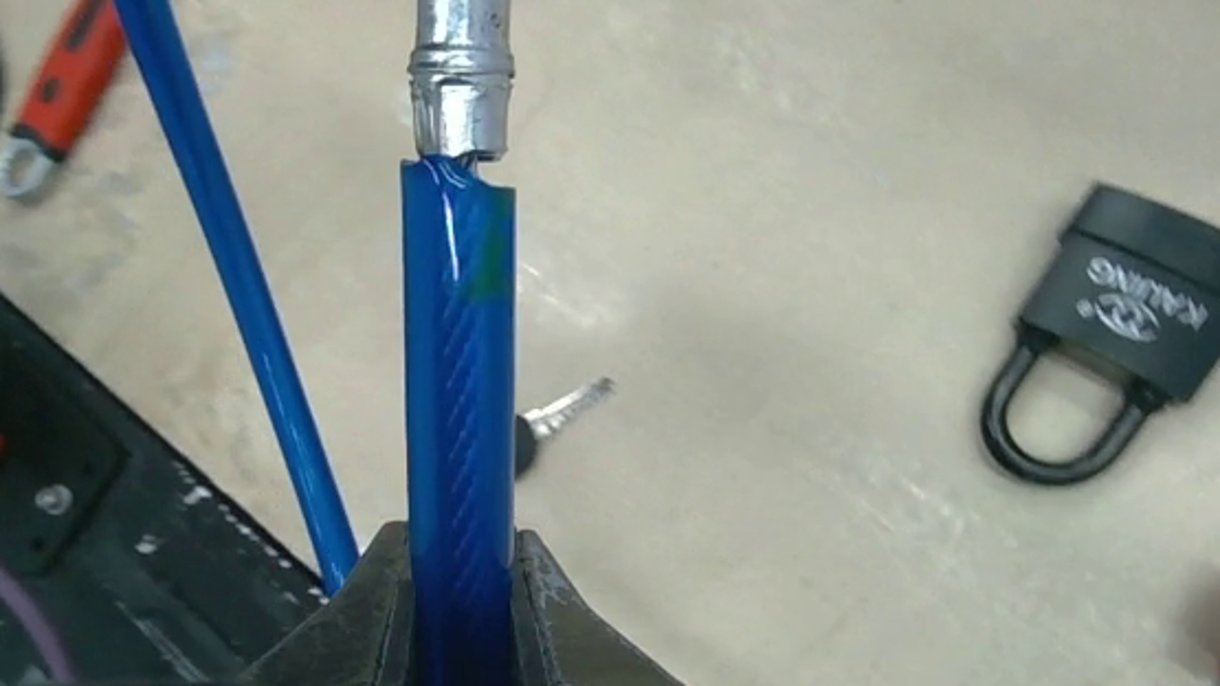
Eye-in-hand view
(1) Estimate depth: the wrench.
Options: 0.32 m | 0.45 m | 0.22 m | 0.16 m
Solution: 0.45 m
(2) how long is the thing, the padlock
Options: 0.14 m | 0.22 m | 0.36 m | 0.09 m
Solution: 0.09 m
